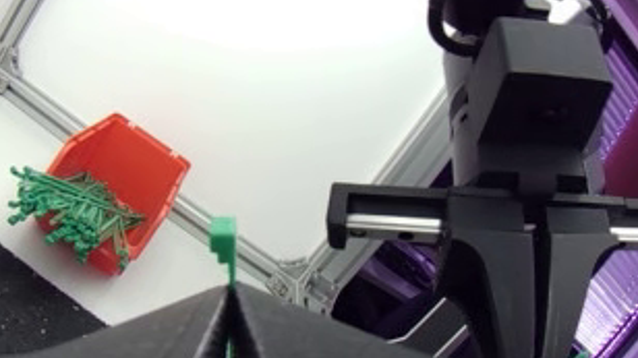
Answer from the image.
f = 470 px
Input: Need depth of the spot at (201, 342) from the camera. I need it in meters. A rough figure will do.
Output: That's 0.06 meters.
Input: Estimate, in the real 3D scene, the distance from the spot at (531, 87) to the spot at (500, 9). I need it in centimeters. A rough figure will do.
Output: approx 6 centimeters
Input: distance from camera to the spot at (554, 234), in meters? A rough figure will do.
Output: The spot at (554, 234) sits about 0.16 meters away.
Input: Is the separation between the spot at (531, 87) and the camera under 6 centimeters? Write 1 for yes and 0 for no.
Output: 0
